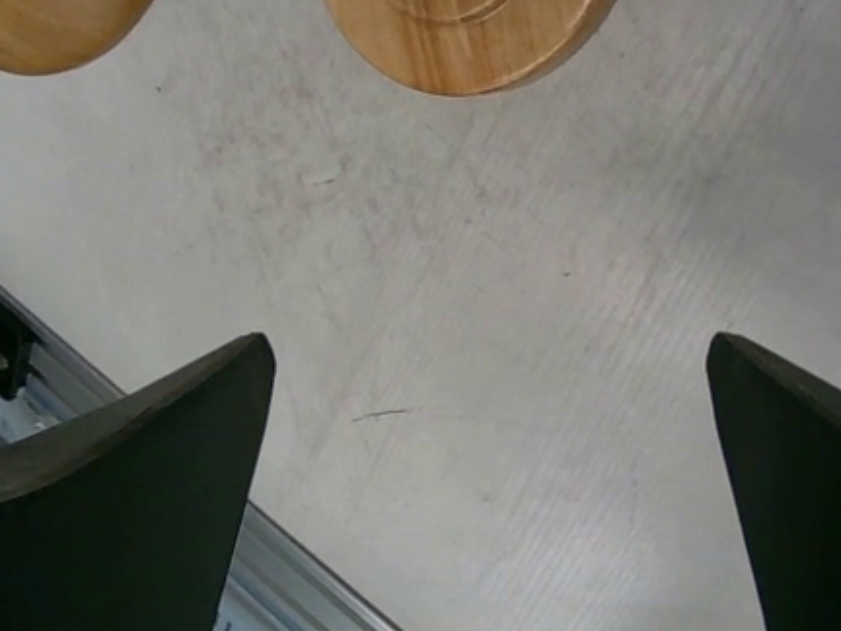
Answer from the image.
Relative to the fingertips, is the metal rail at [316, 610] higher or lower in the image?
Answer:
lower
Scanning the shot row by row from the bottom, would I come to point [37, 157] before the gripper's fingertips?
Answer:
no
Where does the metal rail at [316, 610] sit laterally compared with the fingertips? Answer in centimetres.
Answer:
left 11.5
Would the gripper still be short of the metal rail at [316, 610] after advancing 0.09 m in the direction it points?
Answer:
no
